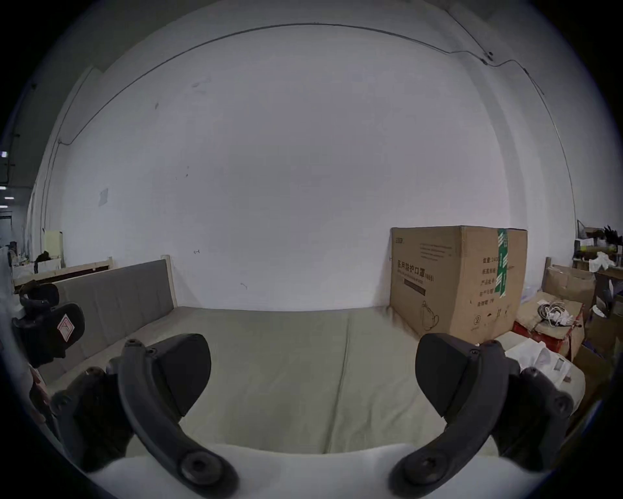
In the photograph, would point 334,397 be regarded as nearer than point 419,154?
Yes

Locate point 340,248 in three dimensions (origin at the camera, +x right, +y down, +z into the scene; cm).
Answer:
(17.2, -0.7, 109.5)

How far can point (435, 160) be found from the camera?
102.4cm

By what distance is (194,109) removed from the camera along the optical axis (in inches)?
38.98

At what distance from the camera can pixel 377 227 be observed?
108.4 cm

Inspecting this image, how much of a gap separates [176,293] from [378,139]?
1.798 metres

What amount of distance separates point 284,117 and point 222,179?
0.583m

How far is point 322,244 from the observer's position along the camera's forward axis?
3.585 feet

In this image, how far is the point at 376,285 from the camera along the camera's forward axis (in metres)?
1.116

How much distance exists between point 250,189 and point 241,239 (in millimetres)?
313

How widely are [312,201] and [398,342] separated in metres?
0.872

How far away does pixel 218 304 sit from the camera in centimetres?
112.3

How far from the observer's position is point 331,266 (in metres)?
1.104

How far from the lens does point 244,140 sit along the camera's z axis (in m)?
1.027

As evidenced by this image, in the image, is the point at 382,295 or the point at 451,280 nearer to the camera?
the point at 451,280

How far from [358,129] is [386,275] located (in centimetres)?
97.1

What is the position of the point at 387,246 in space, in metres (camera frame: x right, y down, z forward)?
(0.478, -0.021, 1.096)

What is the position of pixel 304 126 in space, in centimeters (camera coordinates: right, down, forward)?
(-4.5, -79.3, 101.8)

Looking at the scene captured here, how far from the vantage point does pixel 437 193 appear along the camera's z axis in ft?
3.456

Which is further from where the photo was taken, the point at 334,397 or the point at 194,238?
the point at 194,238

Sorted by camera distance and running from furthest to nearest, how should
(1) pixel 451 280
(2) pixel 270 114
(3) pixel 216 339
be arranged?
(2) pixel 270 114, (3) pixel 216 339, (1) pixel 451 280

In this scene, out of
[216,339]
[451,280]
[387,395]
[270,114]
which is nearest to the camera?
[387,395]

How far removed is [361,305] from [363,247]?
0.372m
